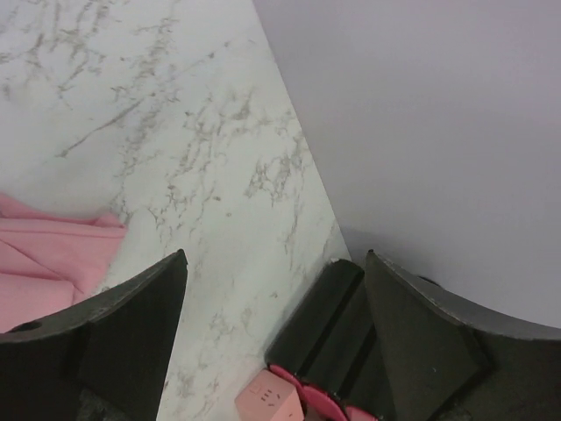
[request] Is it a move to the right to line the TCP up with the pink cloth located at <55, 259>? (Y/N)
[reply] N
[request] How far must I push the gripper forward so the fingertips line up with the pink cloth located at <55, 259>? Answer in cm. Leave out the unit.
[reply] 5.6
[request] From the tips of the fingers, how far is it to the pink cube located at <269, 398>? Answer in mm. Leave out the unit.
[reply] 346
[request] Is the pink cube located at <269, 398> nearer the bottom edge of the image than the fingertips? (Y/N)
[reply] Y
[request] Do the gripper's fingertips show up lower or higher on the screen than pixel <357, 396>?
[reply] higher
